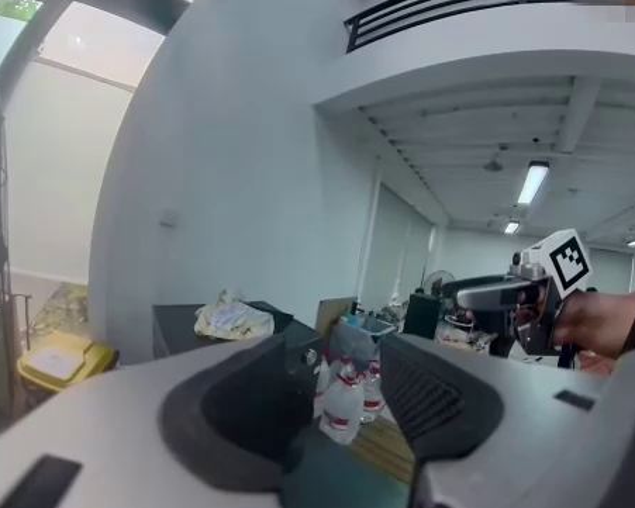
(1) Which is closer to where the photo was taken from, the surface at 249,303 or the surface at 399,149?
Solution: surface at 249,303
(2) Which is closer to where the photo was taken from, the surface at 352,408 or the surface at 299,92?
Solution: surface at 352,408
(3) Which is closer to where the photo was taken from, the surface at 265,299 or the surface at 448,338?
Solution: surface at 265,299
